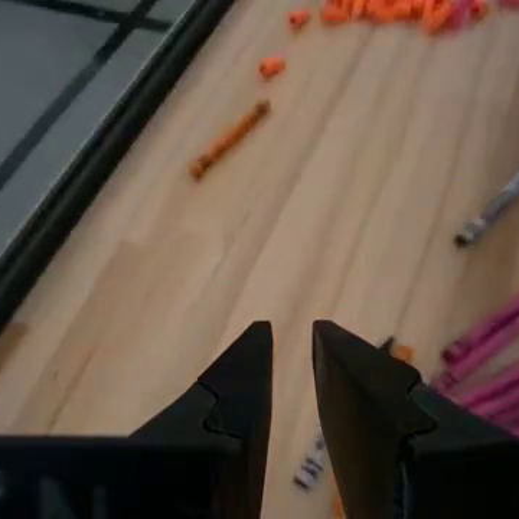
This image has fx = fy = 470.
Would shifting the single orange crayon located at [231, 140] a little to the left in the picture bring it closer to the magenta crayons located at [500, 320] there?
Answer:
No
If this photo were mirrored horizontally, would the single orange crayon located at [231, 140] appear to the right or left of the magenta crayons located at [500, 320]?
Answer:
Right
